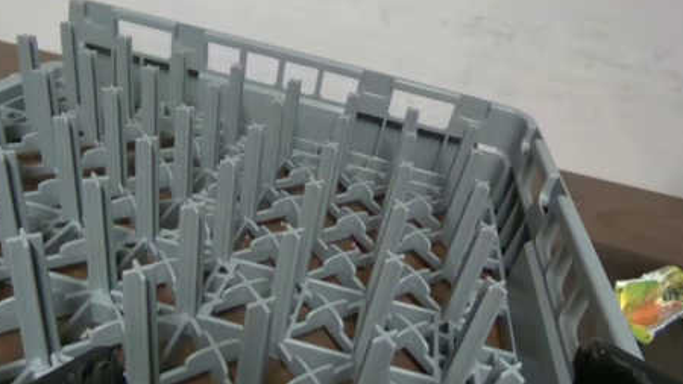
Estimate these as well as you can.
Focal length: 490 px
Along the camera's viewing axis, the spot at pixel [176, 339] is 28 cm out.
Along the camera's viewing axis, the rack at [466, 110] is 47 cm out.
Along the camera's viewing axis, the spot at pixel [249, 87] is 49 cm out.
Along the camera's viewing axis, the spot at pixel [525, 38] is 56 cm out.
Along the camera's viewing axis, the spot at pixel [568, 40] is 56 cm out.
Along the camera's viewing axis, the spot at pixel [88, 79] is 43 cm out.
